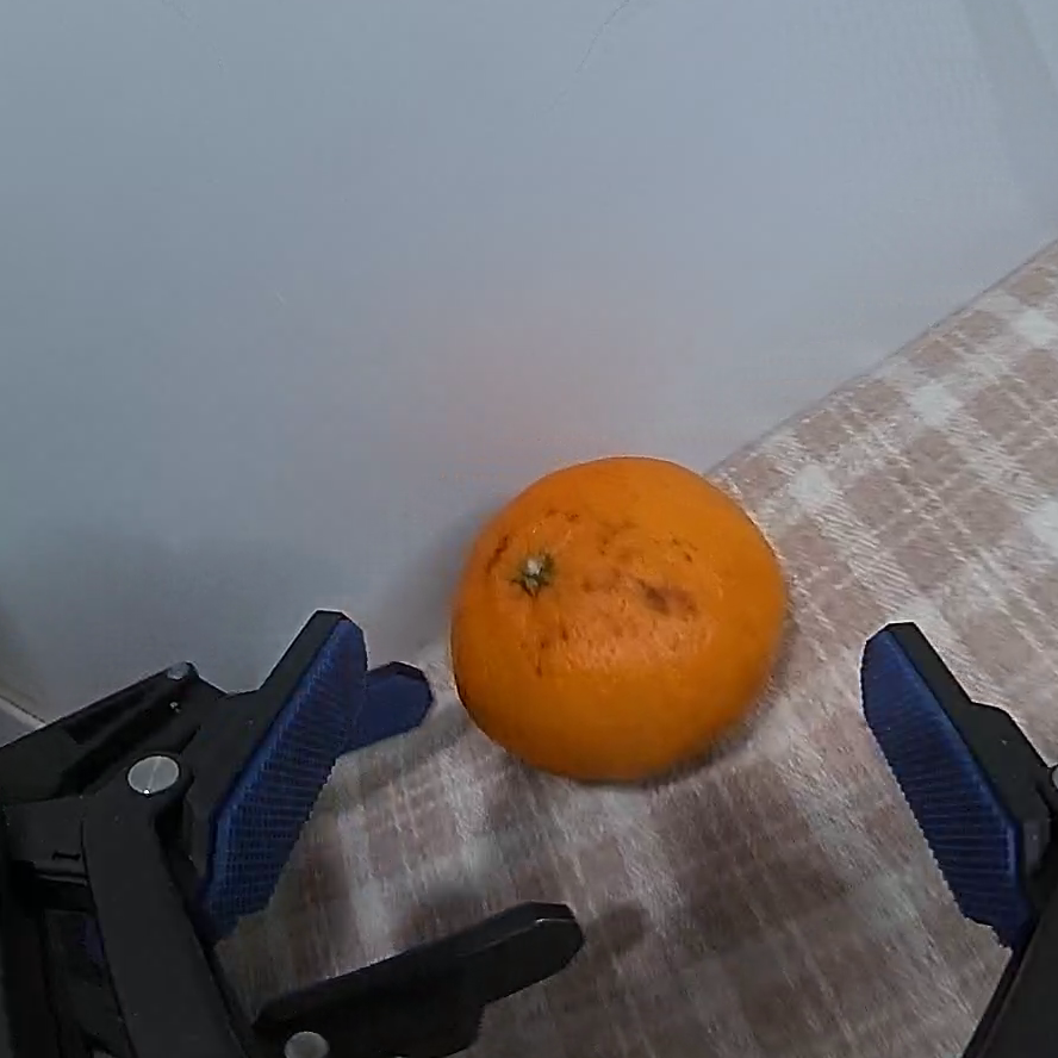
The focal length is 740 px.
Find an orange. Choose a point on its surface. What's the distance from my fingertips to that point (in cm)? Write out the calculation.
Where the fingertips would meet: pixel (611, 636), depth ≈ 12.9 cm
Orange: pixel (622, 596), depth ≈ 12.7 cm
Ahead = object depth - fingertip depth = 12.7 - 12.9 = -0.2 cm
Right of the fingertips ≈ 0.2 cm
Down from the fingertips ≈ -0.8 cm
Straight-line distance = sqrt(ahead^2 + right^2 + down^2) = sqrt((-0.2)^2 + 0.2^2 + (-0.8)^2) = 0.8 cm
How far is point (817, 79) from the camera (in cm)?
14.7
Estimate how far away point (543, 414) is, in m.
0.182
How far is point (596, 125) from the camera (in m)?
0.142
